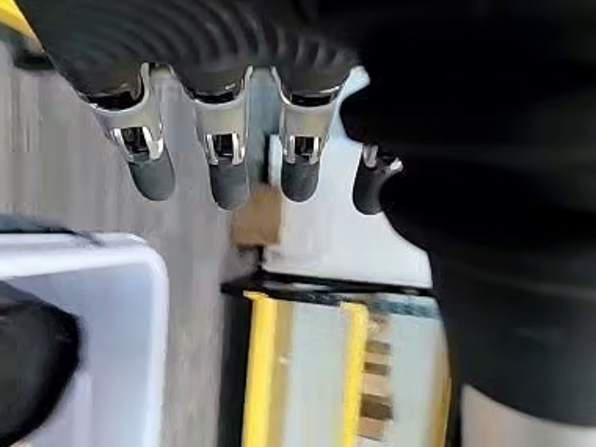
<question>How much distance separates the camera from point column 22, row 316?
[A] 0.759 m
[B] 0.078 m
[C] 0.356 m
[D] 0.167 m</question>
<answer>C</answer>
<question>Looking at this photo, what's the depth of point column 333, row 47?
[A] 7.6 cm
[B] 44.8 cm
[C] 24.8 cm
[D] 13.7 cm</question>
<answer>A</answer>
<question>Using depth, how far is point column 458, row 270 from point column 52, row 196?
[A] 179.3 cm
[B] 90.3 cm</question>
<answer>B</answer>
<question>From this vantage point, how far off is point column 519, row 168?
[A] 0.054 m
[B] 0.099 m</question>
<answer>A</answer>
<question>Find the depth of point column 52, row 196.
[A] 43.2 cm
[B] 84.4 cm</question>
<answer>B</answer>
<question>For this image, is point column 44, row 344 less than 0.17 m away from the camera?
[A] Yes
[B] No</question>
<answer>B</answer>
